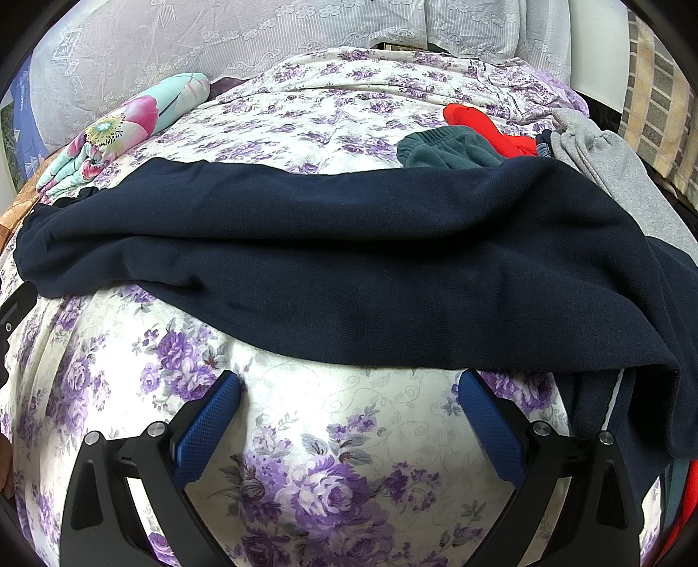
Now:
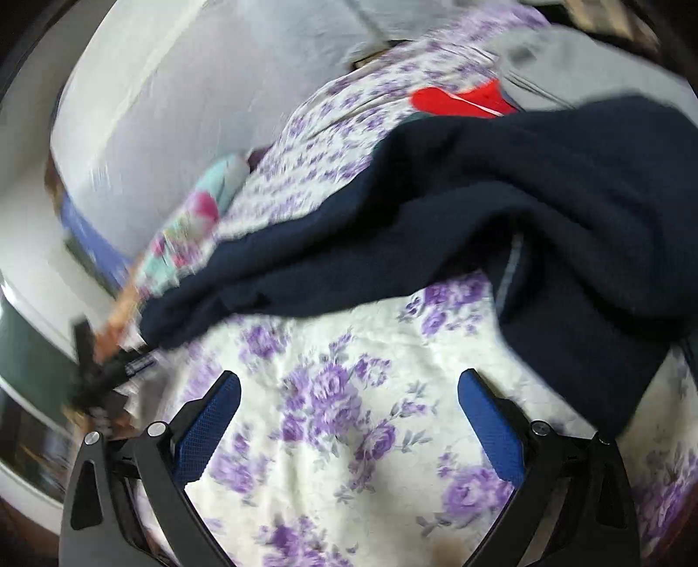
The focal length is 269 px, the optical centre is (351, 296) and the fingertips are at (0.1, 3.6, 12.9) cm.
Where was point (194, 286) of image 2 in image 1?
[96, 217]
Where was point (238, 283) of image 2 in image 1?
[161, 241]
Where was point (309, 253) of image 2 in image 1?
[307, 246]
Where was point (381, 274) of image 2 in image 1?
[434, 331]
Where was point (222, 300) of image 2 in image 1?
[125, 255]
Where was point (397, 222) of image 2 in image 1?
[470, 265]
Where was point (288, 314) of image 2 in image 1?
[233, 332]
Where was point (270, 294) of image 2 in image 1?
[215, 286]
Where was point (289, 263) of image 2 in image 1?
[263, 246]
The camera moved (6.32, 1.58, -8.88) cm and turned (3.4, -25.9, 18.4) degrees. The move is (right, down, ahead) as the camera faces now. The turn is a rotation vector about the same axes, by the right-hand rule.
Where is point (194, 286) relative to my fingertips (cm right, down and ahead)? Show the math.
In image 1: (96, 217)
Lens distortion: too large to triangulate
Depth ≈ 27.2 cm
Right of the camera ≈ -18.0 cm
Down from the camera ≈ -1.1 cm
Offset = (right, down, depth) − fingertips = (-18.0, -1.1, 27.2) − (0.1, 3.6, 12.9) = (-18.1, -4.7, 14.3) cm
Between the fingers? no
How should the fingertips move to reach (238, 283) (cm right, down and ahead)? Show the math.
In image 1: (161, 241)
Lens distortion: too large to triangulate
Depth ≈ 24.3 cm
Right of the camera ≈ -10.9 cm
Down from the camera ≈ -1.3 cm
Offset = (right, down, depth) − fingertips = (-10.9, -1.3, 24.3) − (0.1, 3.6, 12.9) = (-11.0, -4.9, 11.4) cm
Between the fingers? no
